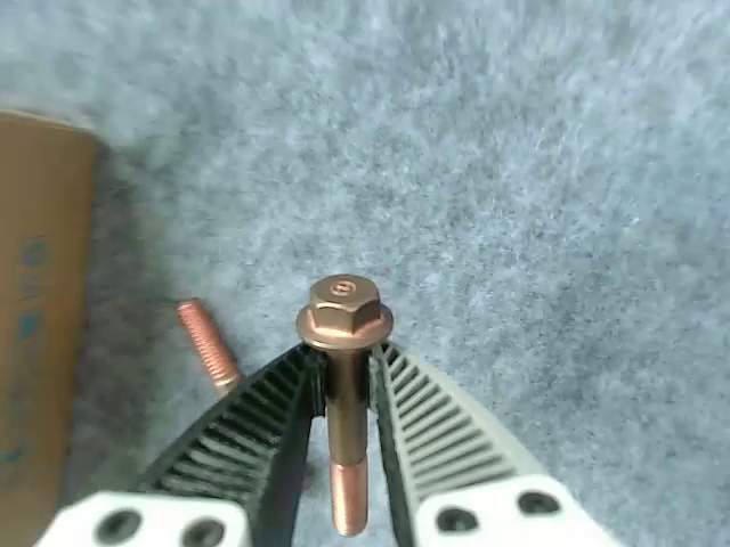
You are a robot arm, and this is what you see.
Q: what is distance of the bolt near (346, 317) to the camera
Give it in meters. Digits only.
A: 0.11
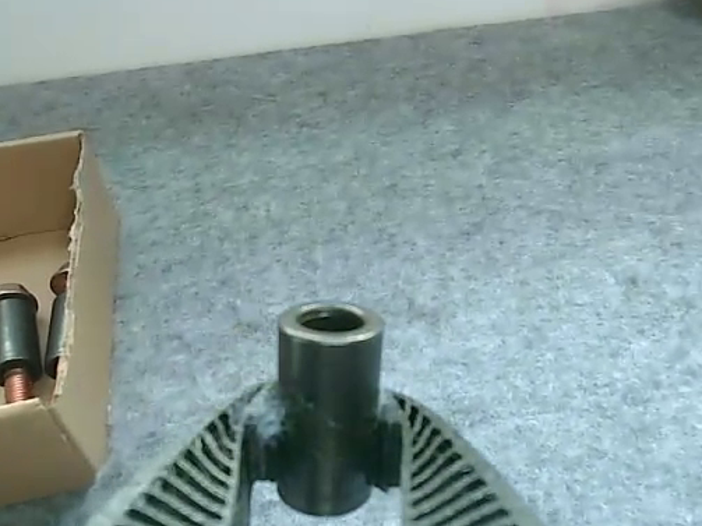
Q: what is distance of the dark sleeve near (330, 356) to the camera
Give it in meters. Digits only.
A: 0.10
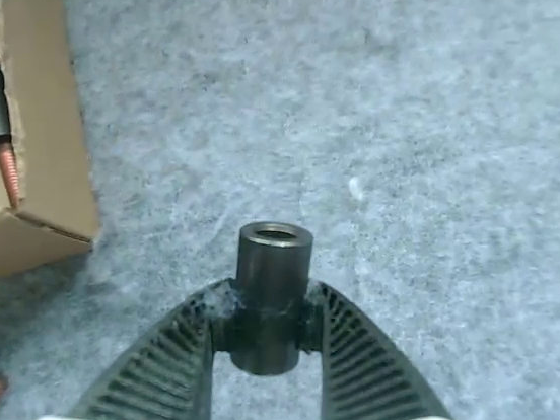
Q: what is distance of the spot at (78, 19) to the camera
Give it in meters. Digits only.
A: 0.22
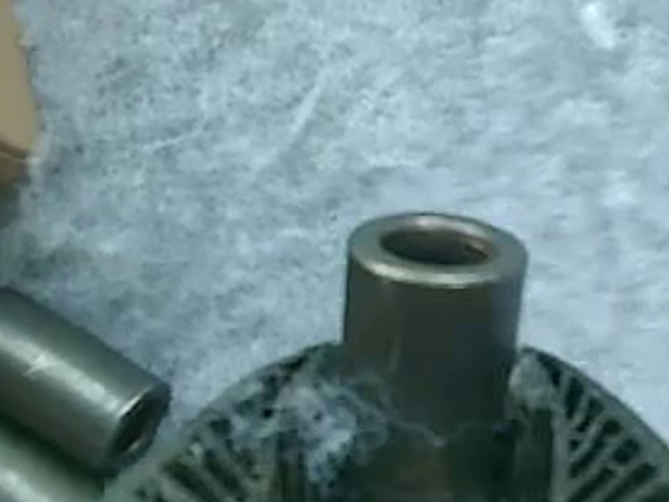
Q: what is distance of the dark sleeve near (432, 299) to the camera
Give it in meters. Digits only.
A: 0.10
